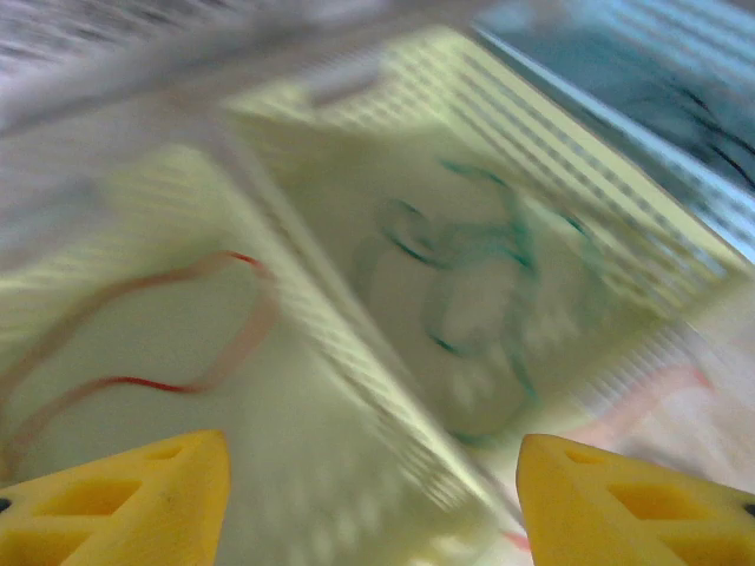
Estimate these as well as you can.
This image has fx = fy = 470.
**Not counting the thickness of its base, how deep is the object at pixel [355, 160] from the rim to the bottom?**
around 3.1 in

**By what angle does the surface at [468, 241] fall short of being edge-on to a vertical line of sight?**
around 89°

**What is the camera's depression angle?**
around 57°

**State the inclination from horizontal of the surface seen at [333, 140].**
around 84°

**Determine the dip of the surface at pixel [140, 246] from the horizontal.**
around 83°

